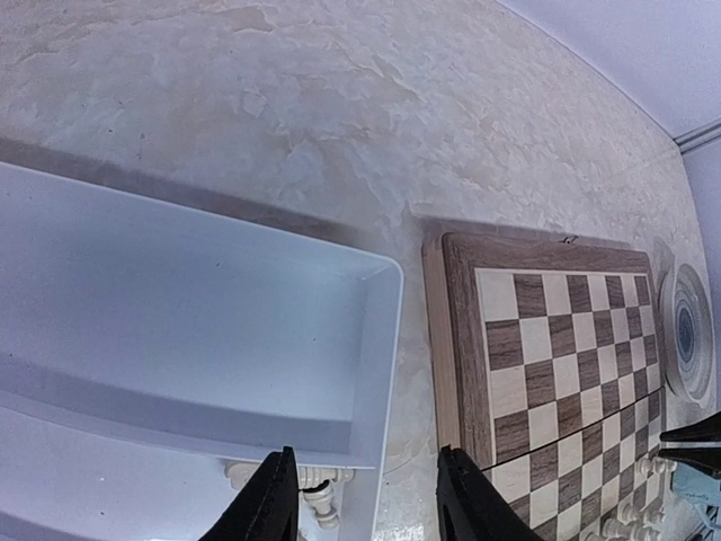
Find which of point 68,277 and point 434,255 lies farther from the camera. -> point 434,255
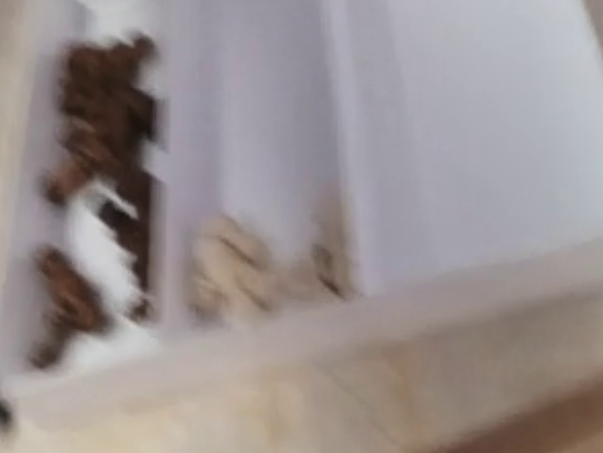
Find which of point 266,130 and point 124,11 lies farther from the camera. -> point 124,11
